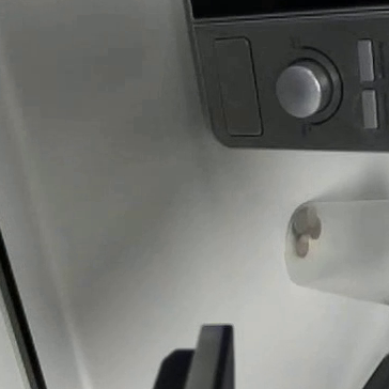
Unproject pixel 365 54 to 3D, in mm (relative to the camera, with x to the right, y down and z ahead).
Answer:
(89, -72, 405)

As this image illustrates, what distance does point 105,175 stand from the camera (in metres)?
0.434

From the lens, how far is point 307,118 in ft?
1.415

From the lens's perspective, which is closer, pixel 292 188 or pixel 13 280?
pixel 13 280

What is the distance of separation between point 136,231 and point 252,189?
0.126 m

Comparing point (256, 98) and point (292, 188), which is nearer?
point (256, 98)

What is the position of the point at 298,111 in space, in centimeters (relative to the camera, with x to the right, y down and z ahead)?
(5.7, -4.5, 43.1)

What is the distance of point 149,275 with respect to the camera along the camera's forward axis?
0.468 m

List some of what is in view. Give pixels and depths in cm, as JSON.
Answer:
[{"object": "round knob", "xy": [306, 90], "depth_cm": 42.4}]

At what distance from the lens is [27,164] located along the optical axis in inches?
15.52

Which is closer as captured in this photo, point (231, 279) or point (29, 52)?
point (29, 52)

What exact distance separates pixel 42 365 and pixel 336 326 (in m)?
0.314

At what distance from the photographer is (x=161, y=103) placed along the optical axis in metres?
0.470

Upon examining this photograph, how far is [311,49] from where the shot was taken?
0.424 meters

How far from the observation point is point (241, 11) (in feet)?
1.455

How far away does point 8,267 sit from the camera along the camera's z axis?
0.462 metres

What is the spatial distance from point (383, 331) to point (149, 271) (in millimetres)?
381

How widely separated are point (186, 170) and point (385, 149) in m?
0.131
